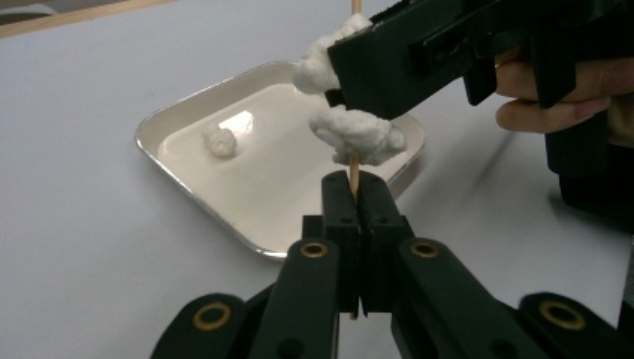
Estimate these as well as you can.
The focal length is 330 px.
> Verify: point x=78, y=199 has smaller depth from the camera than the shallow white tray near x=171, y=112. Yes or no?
Yes
